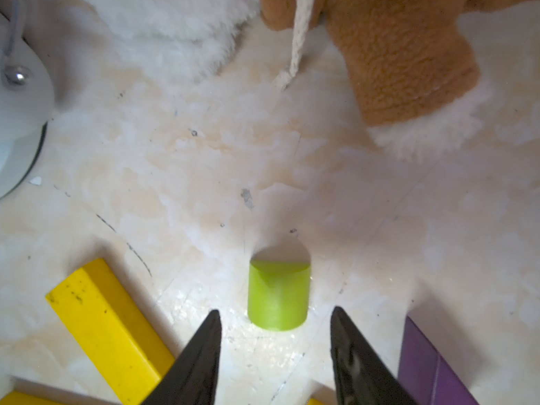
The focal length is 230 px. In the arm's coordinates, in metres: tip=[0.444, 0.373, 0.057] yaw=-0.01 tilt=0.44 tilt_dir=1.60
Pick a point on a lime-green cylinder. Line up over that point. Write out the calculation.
Lime-green cylinder: at (277, 307)
Spot straight below the gripper: (271, 300)
Offset right in the image: about 0.003 m
Offset up in the image: about -0.004 m
Image right, in the arm's axes = (cos(yaw), sin(yaw)) = (cos(-0.01), sin(-0.01)) = (1.000, -0.010)
Image up, in the arm's axes = (-sin(yaw), cos(yaw)) = (0.010, 1.000)
Move = offset right * image right + offset up * image up = 0.003 * (1.000, -0.010) + (-0.004) * (0.010, 1.000) = (0.003, -0.004) m
Target = tip + move = (0.444, 0.373) + (0.003, -0.004) = (0.447, 0.369) m
Length of the move = sqrt(0.003^2 + (-0.004)^2) = 0.005 m
Lined up before moving (within 0.02 m)? 0.005 < 0.02, so yes
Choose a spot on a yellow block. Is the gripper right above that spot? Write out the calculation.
Yellow block: at (91, 302)
Spot straight below the gripper: (271, 300)
Offset right in the image: about -0.103 m
Offset up in the image: about -0.007 m
Image right, in the arm's axes = (cos(yaw), sin(yaw)) = (cos(-0.01), sin(-0.01)) = (1.000, -0.010)
Image up, in the arm's axes = (-sin(yaw), cos(yaw)) = (0.010, 1.000)
Move = offset right * image right + offset up * image up = -0.103 * (1.000, -0.010) + (-0.007) * (0.010, 1.000) = (-0.103, -0.006) m
Target = tip + move = (0.444, 0.373) + (-0.103, -0.006) = (0.341, 0.367) m
Length of the move = sqrt((-0.103)^2 + (-0.006)^2) = 0.103 m
Lined up (within 0.02 m)? 0.103 >= 0.02, so no
